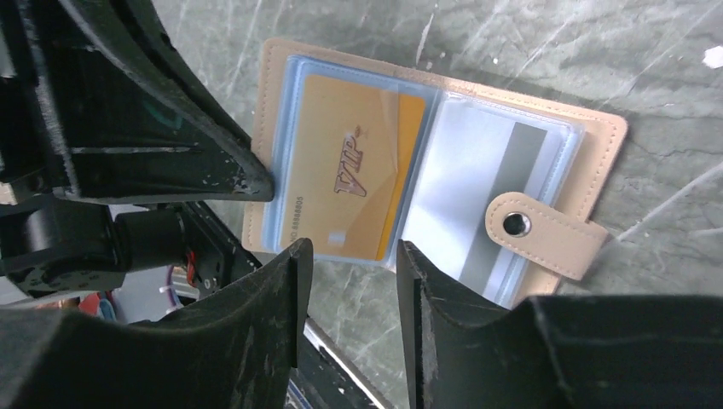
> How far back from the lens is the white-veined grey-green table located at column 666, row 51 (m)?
Looking through the camera, the white-veined grey-green table located at column 666, row 51 is about 0.127 metres away.
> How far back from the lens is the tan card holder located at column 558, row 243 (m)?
Looking through the camera, the tan card holder located at column 558, row 243 is about 0.143 metres away.
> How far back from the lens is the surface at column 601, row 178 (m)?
Looking through the camera, the surface at column 601, row 178 is about 0.141 metres away.
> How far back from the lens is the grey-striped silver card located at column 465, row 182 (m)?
Looking through the camera, the grey-striped silver card located at column 465, row 182 is about 0.172 metres away.
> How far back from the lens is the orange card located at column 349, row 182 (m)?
Looking through the camera, the orange card located at column 349, row 182 is about 0.178 metres away.
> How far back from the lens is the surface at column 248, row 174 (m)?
Looking through the camera, the surface at column 248, row 174 is about 0.165 metres away.
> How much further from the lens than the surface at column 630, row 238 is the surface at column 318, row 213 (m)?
The camera's distance to the surface at column 318, row 213 is greater than its distance to the surface at column 630, row 238 by 0.041 metres.
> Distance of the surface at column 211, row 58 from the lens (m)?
The distance from the camera to the surface at column 211, row 58 is 0.355 metres.
